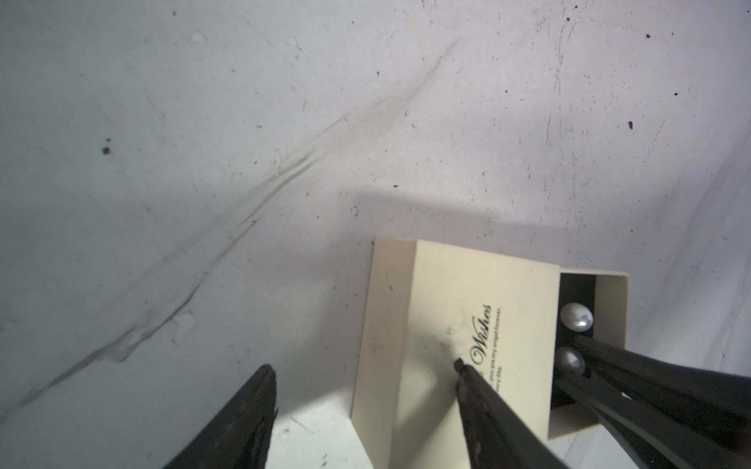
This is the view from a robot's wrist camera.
In the wrist camera image, does the gripper need to move up or down to point straight at the box at (462,303)?
Answer:
Up.
Must the jaws be moved left so they line up with the box at (462,303)?
Answer:
No.
What distance along the pointing axis separates the jaws from the box at (462,303)? (in mm)
Answer:
18 millimeters.
